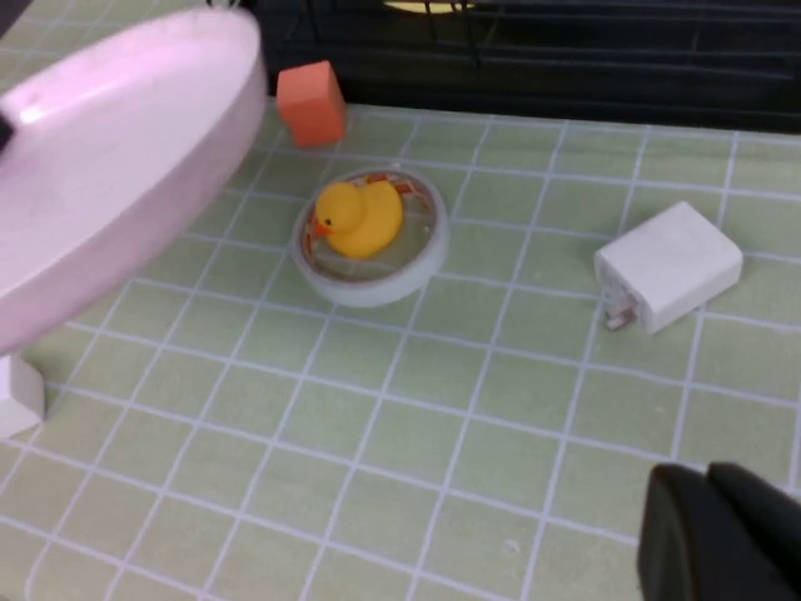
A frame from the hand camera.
<question>A curtain drawn sideways across the camera's view hides the yellow rubber duck sooner than the white charger. Was it drawn from the left or right?
(A) right (B) left</question>
<answer>(B)</answer>
<question>Which way should the camera pan to push the white charger further from the centre of the view, right or left?
(A) right (B) left</question>
<answer>(B)</answer>
